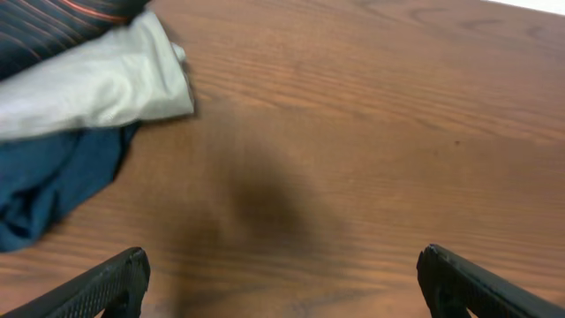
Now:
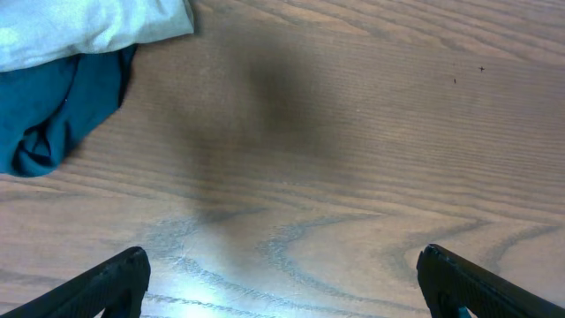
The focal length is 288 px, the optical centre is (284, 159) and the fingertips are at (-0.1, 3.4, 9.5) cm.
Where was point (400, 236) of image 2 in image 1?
[415, 312]
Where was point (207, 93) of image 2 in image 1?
[201, 169]
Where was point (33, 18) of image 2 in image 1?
[48, 92]
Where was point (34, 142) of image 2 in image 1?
[17, 212]
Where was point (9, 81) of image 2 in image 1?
[9, 149]
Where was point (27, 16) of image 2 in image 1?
[44, 90]
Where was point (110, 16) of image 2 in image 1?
[120, 93]
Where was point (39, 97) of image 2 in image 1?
[34, 165]
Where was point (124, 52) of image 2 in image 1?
[126, 130]
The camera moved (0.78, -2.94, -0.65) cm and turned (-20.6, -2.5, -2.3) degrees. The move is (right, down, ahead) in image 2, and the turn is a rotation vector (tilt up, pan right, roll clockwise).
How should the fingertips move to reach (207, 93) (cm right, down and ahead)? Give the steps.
In image 1: (201, 169)
Lens distortion: small
With the camera's turn undone = (201, 169) rotated by (20.6, 2.5, 2.3) degrees = (212, 59)
Parallax in y = 59 - 93 = -34 px
Pixels from centre = 59 - 159 = -100 px
Depth = (focal length * move down - pixels from centre * move ahead) / parallax = (288 * (-2.94) - (-100) * (-0.65)) / (-34) = (-846.72 - 65) / (-34) = -911.72 / (-34) = 26.8 cm
Right of the camera = (x - centre x) * depth / focal length = (207 - 284) * 26.8 / 288 = -7.2 cm
Down from the camera = (y - centre y) * depth / focal length = (93 - 159) * 26.8 / 288 = -6.1 cm
From the fingertips = (right, down, depth) - fingertips = (-7.2, -6.1, 26.8) - (-0.1, 3.4, 9.5) = (-7.1, -9.5, 17.3) cm
Between the fingers? no
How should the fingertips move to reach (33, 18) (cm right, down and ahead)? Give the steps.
In image 1: (48, 92)
Lens distortion: small
With the camera's turn undone = (48, 92) rotated by (20.6, 2.5, 2.3) degrees = (36, -39)
Parallax in y = -39 - 18 = -57 px
Pixels from centre = -39 - 159 = -198 px
Depth = (focal length * move down - pixels from centre * move ahead) / parallax = (288 * (-2.94) - (-198) * (-0.65)) / (-57) = (-846.72 - 128.7) / (-57) = -975.42 / (-57) = 17.1 cm
Right of the camera ≈ -15.1 cm
Down from the camera ≈ -8.5 cm
From the fingertips = (right, down, depth) - fingertips = (-15.1, -8.5, 17.1) - (-0.1, 3.4, 9.5) = (-15.0, -11.9, 7.6) cm
Between the fingers? no
